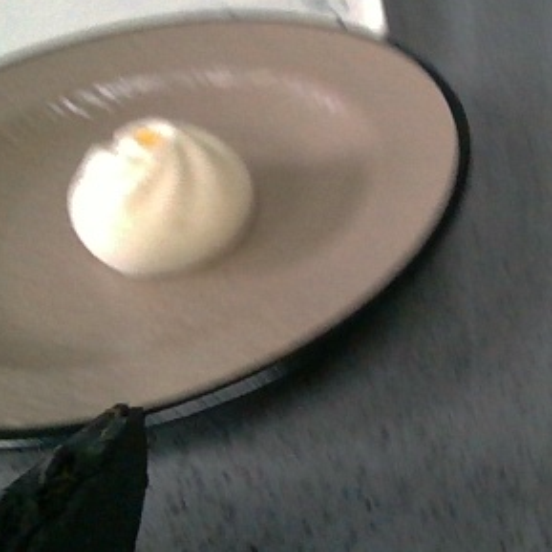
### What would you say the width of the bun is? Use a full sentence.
The breadth of the bun is about 5.6 cm.

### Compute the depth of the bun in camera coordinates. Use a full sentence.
The camera is separated from the bun by 23.2 cm.

